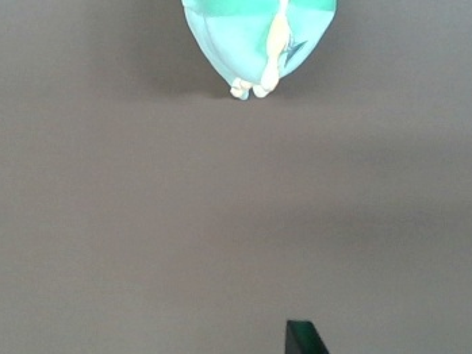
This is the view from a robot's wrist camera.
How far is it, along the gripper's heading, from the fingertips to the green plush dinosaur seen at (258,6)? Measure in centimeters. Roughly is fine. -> 23 cm
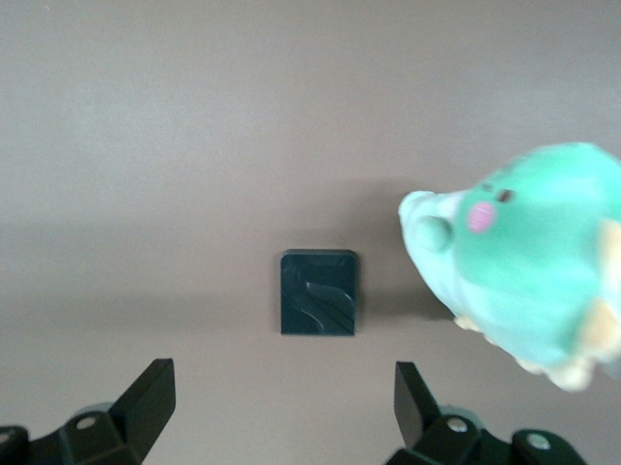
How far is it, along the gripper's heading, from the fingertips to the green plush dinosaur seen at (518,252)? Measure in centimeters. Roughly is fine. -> 3 cm
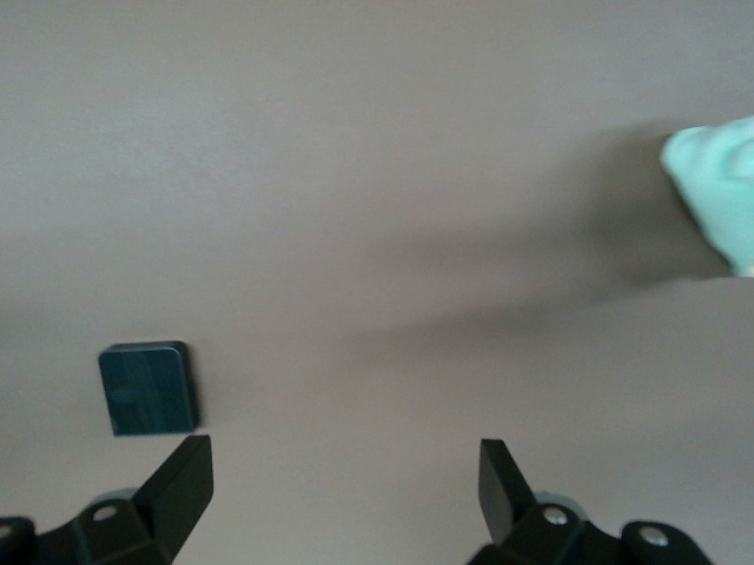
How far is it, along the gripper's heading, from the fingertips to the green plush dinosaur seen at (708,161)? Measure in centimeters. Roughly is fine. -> 16 cm
